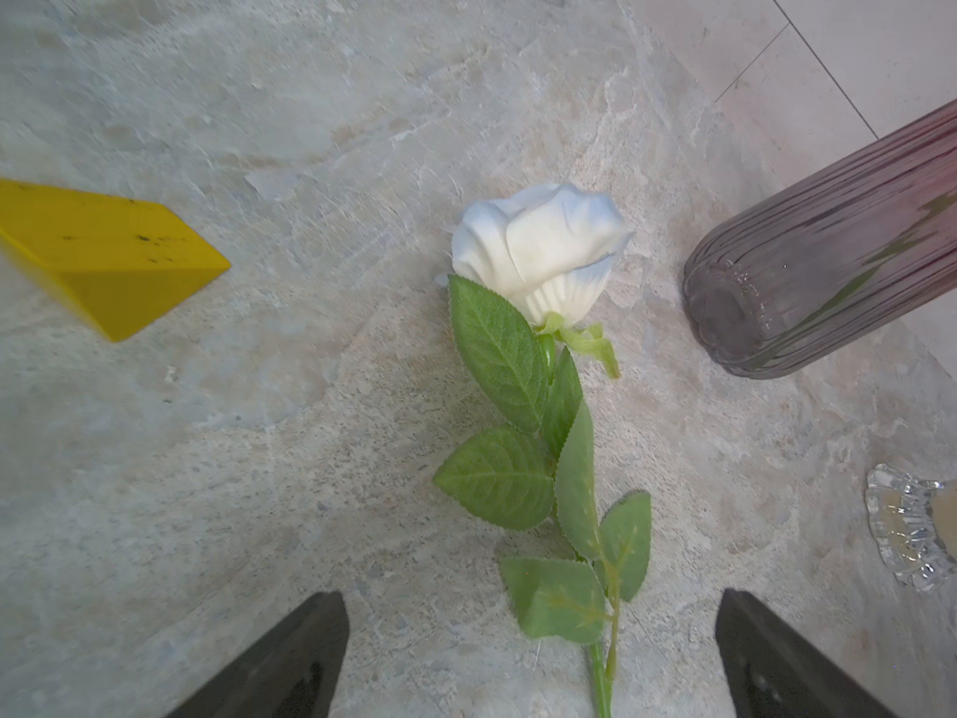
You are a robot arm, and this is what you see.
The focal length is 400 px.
(1) how far sideways is the yellow wedge block from the tool tip
(in m)
Solution: 0.109 metres left
(2) How far sideways, vertically and forward or back is the bloom from the tool tip? (in m)
Solution: 0.002 metres right, 0.061 metres up, 0.089 metres forward
(3) Tell me the distance between the camera and the yellow wedge block. (in m)
Solution: 0.104 metres
(4) As seen by the hand camera, should the hand move up or down to line up on the yellow wedge block?
Solution: up
